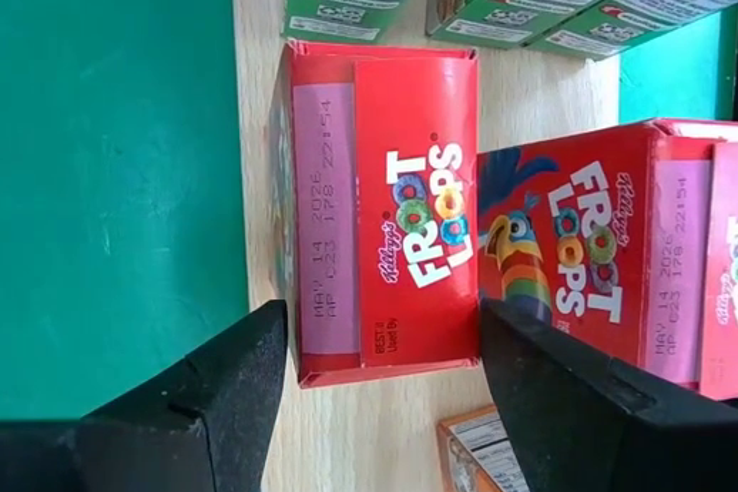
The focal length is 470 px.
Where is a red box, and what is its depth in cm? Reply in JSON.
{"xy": [379, 100], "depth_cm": 9.4}
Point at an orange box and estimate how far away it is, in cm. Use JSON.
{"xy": [482, 471], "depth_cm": 19.5}
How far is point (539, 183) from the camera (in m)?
0.15
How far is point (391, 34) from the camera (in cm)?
21.3
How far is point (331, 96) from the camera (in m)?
0.09
